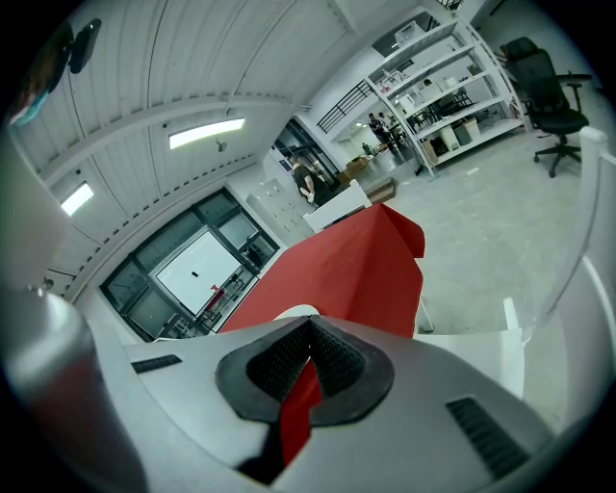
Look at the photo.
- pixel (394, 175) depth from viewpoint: 240.7 cm.
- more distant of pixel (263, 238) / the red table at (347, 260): Pixel (263, 238).
